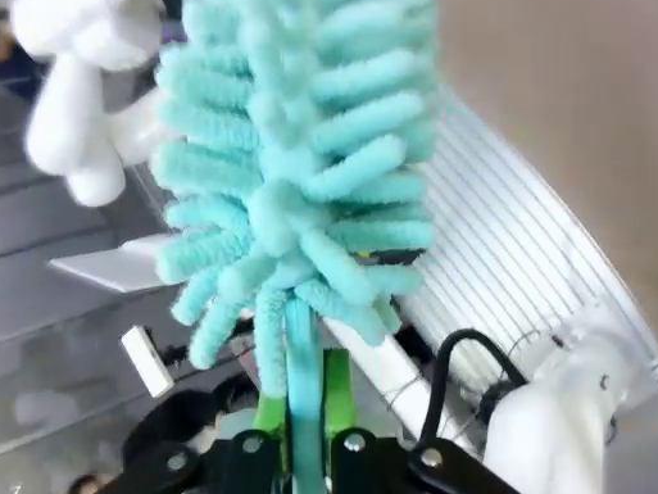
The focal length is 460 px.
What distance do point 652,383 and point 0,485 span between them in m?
3.105

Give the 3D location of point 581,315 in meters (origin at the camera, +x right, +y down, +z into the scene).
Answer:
(0.488, 0.127, 0.796)

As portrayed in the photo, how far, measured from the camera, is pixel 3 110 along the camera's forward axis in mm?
3398

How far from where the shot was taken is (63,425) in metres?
2.445

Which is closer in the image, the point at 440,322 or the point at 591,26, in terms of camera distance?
the point at 591,26

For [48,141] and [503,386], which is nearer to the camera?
[48,141]

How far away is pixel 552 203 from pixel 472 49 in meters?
0.321

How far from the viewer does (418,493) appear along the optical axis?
0.090 m

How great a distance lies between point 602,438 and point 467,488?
652 mm

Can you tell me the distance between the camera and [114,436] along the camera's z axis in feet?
8.485

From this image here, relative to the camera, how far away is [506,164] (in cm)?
84.9

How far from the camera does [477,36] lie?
0.678 m

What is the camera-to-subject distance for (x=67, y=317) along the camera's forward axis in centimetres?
283.1

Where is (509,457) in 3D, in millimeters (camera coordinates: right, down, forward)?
(235, 267, 522)

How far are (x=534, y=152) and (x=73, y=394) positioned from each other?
2959 millimetres

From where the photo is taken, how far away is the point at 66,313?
283.5cm

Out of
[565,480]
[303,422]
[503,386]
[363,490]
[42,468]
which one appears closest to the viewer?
[363,490]
